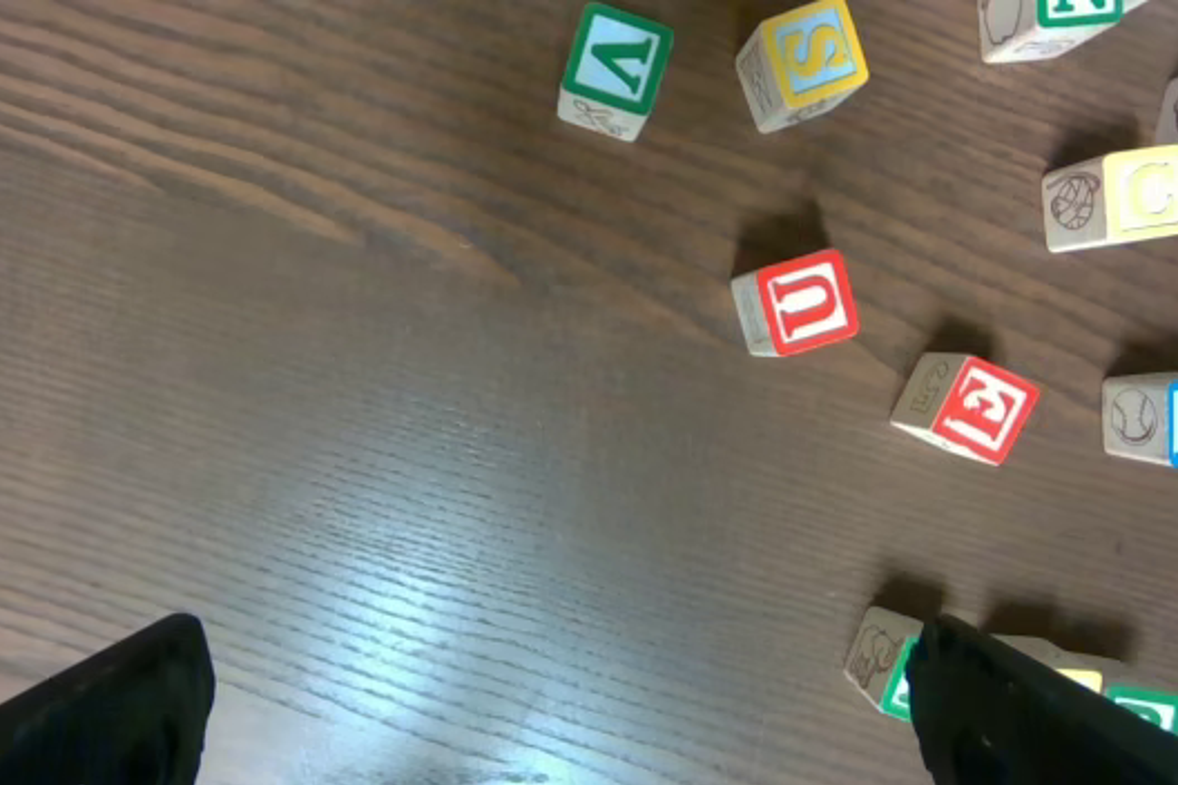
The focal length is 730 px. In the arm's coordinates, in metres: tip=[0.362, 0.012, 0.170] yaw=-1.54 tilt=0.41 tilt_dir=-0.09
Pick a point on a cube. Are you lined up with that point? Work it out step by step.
Cube: pixel (621, 52)
Going straight down, the gripper lands at: (527, 466)
Gap right in the image ≈ 0.028 m
Gap up in the image ≈ 0.139 m
Image right, in the arm's axes = (cos(yaw), sin(yaw)) = (cos(-1.54), sin(-1.54)) = (0.031, -1.000)
Image up, in the arm's axes = (-sin(yaw), cos(yaw)) = (1.000, 0.031)
Move = gap right × image right + gap up × image up = 0.028 × (0.031, -1.000) + 0.139 × (1.000, 0.031) = (0.140, -0.024) m
Target = tip + move = (0.362, 0.012) + (0.140, -0.024) = (0.502, -0.012) m
Length of the move = √(0.140² + (-0.024)²) = 0.142 m
Lined up (within 0.02 m)? 0.142 ≥ 0.02, so no
